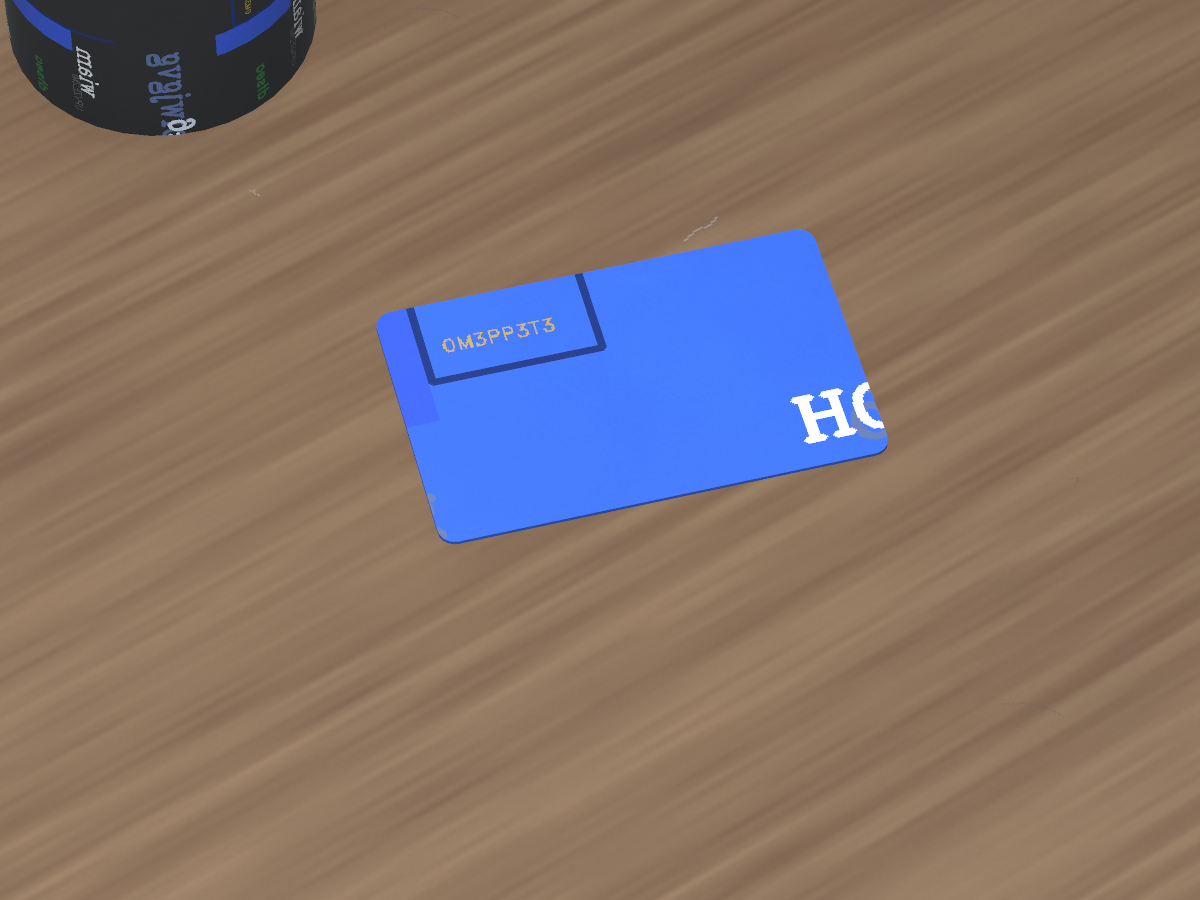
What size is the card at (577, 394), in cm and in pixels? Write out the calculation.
Real span ~ 8.6 cm
Opposite edges: (407, 431), (850, 337)
Apparent span = sqrt((850 - 407)**2 + (431 - 337)**2) = 453 px
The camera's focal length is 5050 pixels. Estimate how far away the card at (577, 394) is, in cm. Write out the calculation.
Distance from the camera = focal length * real span / apparent span = 5050 * 8.6 / 453 = 95.9 cm
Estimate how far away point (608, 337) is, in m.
0.950
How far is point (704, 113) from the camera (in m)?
0.983
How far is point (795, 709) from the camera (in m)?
0.904
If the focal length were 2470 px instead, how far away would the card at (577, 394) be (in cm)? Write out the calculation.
Distance from the camera = focal length * real span / apparent span = 2470 * 8.6 / 453 = 46.9 cm
